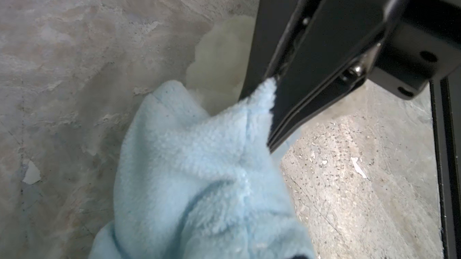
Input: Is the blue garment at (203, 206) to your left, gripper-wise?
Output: yes
